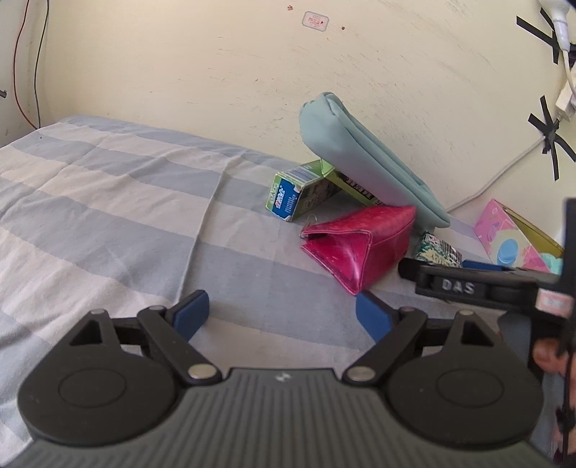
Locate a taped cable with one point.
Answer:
[551, 133]

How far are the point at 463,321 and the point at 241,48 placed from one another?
14.85 inches

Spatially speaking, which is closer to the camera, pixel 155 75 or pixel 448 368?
pixel 448 368

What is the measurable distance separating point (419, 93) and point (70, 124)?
0.551m

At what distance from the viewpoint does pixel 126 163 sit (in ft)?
0.846

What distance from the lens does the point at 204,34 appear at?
28.5 centimetres

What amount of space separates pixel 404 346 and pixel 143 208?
0.691ft

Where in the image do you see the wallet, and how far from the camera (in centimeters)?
(364, 241), 17.7 centimeters

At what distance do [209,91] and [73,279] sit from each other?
312 millimetres

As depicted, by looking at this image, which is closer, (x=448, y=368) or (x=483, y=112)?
(x=448, y=368)

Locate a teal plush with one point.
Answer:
(553, 261)

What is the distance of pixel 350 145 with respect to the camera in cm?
19.8

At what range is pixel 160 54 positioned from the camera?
0.301 m

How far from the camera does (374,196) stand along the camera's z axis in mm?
237

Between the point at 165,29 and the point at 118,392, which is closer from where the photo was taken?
the point at 118,392

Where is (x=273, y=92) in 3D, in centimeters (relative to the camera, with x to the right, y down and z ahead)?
(-1.0, -19.4, 33.5)

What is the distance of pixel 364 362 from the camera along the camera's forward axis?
6.4cm

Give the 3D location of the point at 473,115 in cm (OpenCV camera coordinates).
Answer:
(30.3, -18.6, 31.2)

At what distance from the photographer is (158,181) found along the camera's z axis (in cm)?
24.4

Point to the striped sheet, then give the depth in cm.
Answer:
(108, 216), 18.5 cm

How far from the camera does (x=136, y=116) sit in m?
0.362
